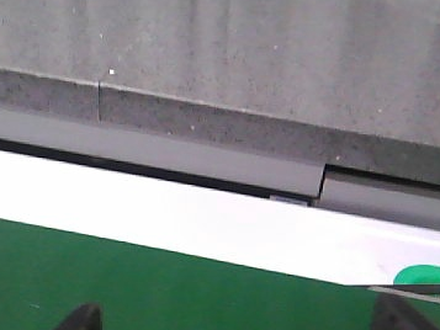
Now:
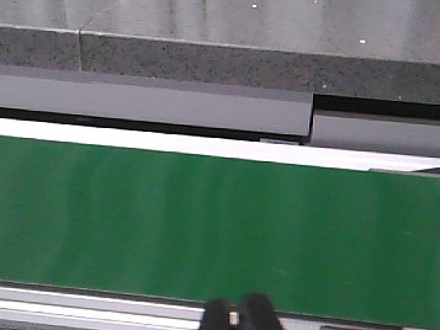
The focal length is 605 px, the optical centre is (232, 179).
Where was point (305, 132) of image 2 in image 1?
[314, 193]
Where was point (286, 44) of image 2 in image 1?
[303, 112]
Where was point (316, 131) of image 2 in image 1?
[326, 194]
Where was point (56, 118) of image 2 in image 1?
[72, 158]
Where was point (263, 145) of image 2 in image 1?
[271, 204]
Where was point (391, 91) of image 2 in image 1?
[403, 169]
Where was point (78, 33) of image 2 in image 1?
[97, 86]
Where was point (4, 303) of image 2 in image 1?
out of view
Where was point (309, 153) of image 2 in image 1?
[317, 216]
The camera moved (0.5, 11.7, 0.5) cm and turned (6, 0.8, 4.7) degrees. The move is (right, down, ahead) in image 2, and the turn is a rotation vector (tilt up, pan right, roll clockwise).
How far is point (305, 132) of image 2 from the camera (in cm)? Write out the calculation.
Same point in image 1: (314, 193)
Lens distortion: small
With the camera's turn undone = (314, 193) rotated by (-6, -0.8, -4.7) degrees = (309, 250)
Shift in y = 250 − 132 = 118 px
Pixels from centre = 250 − 179 = 71 px
Depth = (focal length × move down − pixels from centre × move ahead) / shift = (605 × 11.7 − 71 × 0.5) / 118 = (7078.5 − 35.5) / 118 = 7043 / 118 = 59.7 cm
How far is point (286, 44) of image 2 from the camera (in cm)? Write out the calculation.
Same point in image 1: (303, 112)
Lens distortion: small
With the camera's turn undone = (303, 112) rotated by (-6, -0.8, -4.7) degrees = (291, 170)
Shift in y = 170 − 44 = 126 px
Pixels from centre = 170 − 179 = -9 px
Depth = (focal length × move down − pixels from centre × move ahead) / shift = (605 × 11.7 − (-9) × 0.5) / 126 = (7078.5 − (-4.5)) / 126 = 7083 / 126 = 56.2 cm
